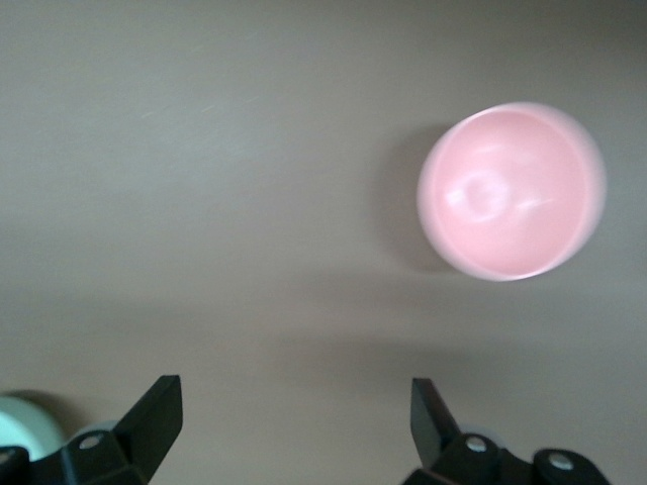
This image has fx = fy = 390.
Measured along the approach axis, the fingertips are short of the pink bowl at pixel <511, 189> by 19.4 centimeters.
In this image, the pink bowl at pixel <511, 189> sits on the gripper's right.
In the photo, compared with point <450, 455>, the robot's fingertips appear higher.
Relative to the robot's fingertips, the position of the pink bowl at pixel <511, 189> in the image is higher.
